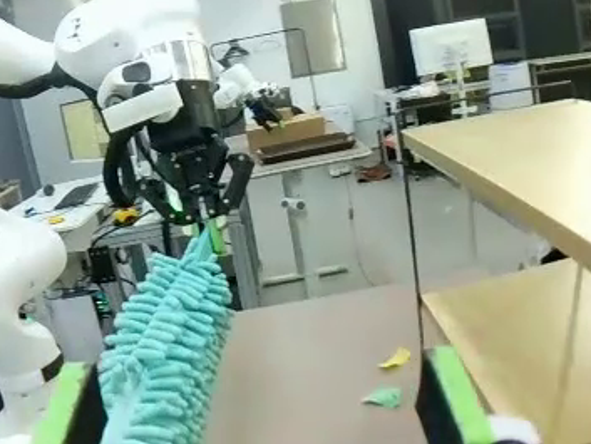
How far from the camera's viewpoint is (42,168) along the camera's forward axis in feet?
18.31

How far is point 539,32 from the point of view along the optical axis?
6052 millimetres

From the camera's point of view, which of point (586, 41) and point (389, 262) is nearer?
point (389, 262)

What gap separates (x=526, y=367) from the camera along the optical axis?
1.542ft

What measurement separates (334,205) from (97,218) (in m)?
2.73

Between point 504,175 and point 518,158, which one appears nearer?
point 504,175

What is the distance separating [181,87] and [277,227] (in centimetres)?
340.2

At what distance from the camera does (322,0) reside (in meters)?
5.80

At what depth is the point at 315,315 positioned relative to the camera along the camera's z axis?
1014mm

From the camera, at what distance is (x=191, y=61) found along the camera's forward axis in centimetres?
61.7

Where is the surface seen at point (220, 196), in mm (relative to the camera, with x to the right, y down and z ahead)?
(-79, -26, 628)

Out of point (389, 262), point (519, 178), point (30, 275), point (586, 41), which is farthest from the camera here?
point (586, 41)

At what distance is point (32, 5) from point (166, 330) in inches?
227.54

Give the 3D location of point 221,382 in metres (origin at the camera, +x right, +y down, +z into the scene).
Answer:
(-0.103, 0.233, 0.845)

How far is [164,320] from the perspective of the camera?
0.43m

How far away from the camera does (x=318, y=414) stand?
0.74 metres

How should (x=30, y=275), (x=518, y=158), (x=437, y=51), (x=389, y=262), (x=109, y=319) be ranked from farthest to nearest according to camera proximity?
(x=437, y=51), (x=389, y=262), (x=109, y=319), (x=30, y=275), (x=518, y=158)

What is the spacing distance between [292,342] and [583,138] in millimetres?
613

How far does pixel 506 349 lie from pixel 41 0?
19.083 ft

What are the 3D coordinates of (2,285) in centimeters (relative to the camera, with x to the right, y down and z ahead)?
(-39.8, 9.1, 75.5)

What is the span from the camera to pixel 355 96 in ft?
20.12

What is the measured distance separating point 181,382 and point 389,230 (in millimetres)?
3733
